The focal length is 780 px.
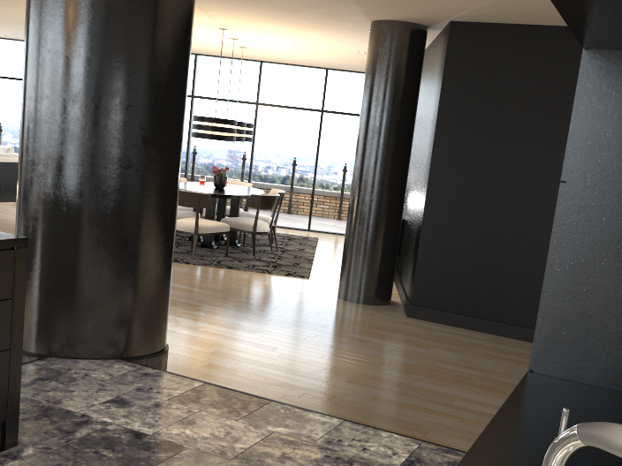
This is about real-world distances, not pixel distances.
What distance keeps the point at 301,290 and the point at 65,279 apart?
4.09 meters

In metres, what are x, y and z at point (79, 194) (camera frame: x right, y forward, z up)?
(-1.23, 4.16, 0.20)

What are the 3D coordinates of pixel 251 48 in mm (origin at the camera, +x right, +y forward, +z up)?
(-864, 11453, 2659)

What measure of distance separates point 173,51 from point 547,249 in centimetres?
397

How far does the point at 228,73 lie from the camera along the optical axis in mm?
13203

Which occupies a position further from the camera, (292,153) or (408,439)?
(292,153)

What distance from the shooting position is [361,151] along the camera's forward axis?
25.2 ft

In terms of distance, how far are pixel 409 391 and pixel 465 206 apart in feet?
8.26

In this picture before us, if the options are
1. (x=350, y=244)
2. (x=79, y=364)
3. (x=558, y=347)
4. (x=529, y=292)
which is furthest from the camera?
(x=350, y=244)

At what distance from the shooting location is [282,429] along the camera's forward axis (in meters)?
3.58

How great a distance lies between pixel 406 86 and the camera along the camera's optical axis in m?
7.52

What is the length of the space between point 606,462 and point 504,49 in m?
5.94

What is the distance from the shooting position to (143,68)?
4.18 meters

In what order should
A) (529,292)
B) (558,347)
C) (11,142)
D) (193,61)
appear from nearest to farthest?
(558,347) < (529,292) < (193,61) < (11,142)

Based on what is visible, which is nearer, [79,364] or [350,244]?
[79,364]

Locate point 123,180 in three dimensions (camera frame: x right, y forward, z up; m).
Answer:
(-1.01, 4.22, 0.28)

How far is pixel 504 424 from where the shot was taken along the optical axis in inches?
62.1

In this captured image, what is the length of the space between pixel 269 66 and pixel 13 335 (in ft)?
35.0

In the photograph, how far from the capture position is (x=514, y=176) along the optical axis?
273 inches

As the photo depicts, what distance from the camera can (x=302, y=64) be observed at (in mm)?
13067

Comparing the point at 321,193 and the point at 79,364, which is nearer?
the point at 79,364

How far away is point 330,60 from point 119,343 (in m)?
8.20

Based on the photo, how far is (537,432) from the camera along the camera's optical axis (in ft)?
5.11
